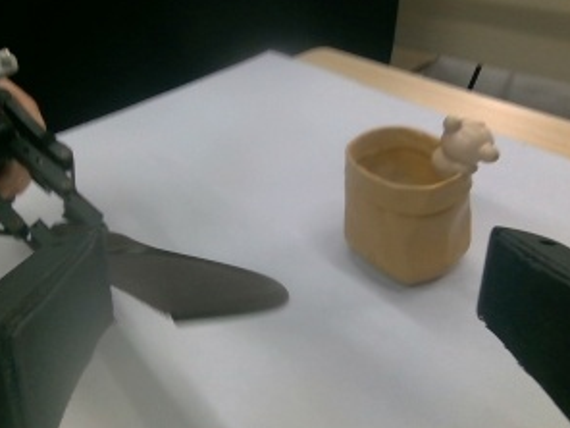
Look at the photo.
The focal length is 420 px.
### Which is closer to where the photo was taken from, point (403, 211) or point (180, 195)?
Point (403, 211)

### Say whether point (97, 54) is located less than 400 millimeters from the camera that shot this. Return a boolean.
False

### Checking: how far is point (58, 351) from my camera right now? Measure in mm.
67 millimeters

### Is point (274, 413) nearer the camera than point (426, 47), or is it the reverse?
Point (274, 413)

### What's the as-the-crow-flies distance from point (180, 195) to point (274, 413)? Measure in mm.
226 millimeters

